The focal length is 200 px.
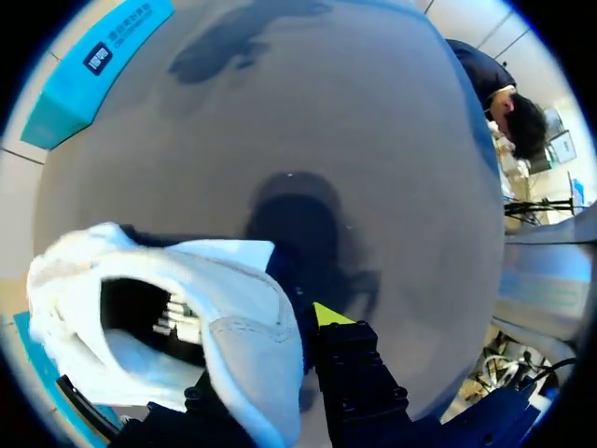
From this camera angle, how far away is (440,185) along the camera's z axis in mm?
157

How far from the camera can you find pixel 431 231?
0.154 metres

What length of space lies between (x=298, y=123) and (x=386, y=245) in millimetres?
128

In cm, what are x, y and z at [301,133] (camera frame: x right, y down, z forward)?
(0.4, -8.1, 15.4)

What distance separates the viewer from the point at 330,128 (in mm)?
155

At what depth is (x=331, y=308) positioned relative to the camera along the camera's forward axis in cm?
14.8

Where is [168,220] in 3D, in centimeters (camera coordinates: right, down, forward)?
(-11.2, -0.7, 14.6)

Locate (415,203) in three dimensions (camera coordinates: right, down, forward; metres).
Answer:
(0.107, -0.022, 0.154)

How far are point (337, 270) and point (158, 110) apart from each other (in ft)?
0.822

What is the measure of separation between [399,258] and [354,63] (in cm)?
21.8

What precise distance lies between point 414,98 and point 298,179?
17.6 centimetres

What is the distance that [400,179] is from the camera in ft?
0.508

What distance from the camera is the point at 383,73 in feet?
0.530

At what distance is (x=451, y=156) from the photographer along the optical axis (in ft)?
0.522

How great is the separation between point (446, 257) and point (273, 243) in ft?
0.549

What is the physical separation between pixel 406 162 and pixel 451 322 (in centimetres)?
18.2

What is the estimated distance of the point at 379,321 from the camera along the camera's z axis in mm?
149

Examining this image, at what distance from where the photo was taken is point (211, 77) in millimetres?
155
